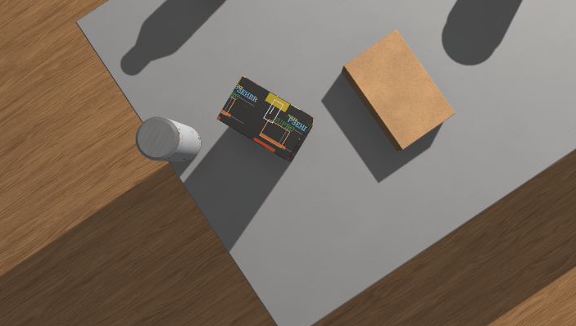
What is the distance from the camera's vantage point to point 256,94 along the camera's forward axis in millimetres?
603

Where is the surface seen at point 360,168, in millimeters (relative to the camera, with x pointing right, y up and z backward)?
(105, -8, -746)

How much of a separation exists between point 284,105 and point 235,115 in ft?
0.19

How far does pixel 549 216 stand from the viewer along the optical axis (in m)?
1.59

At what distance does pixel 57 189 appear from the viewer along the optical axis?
164.6cm

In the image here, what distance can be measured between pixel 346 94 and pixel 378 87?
62mm

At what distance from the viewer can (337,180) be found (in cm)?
74.7

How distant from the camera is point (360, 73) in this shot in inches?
27.54

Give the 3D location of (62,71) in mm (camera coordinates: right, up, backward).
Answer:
(-708, 287, -1649)

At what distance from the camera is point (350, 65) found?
27.57 inches

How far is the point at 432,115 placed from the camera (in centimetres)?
69.5

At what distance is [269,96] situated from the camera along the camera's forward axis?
0.60 meters

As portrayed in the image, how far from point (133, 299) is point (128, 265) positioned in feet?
0.35

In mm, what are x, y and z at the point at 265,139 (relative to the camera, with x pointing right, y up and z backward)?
(-25, 27, -602)

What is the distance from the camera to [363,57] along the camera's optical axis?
700mm

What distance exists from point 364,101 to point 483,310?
1132 mm

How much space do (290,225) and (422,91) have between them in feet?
0.86
